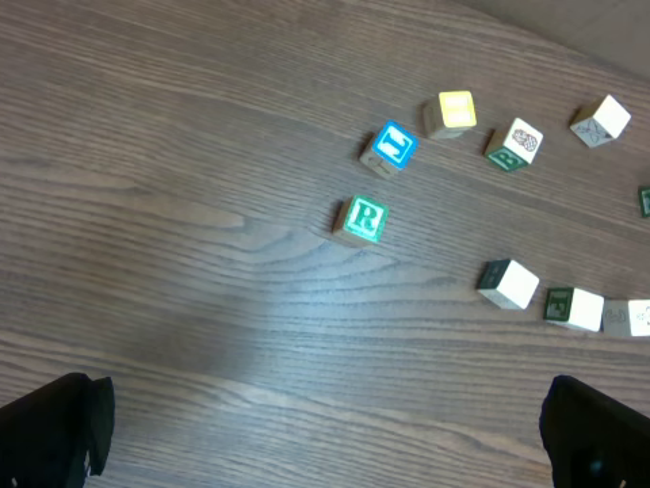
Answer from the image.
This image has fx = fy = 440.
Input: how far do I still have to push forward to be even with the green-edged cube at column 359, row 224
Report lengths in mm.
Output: 234 mm.
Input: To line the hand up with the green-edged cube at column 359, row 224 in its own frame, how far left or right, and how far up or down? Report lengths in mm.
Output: 39 mm right and 60 mm down.
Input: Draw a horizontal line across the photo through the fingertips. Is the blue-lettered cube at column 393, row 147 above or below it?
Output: Above.
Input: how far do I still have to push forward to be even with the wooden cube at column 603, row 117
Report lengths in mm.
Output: 336 mm.
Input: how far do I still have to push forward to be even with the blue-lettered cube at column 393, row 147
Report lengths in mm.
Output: 273 mm.
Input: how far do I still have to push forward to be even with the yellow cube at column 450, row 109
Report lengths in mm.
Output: 302 mm.
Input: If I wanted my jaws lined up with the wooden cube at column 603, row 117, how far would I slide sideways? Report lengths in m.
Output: 0.267 m right.
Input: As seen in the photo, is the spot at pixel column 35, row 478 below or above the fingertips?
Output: Below.
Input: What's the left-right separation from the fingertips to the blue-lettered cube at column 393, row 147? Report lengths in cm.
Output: 6.7 cm right.
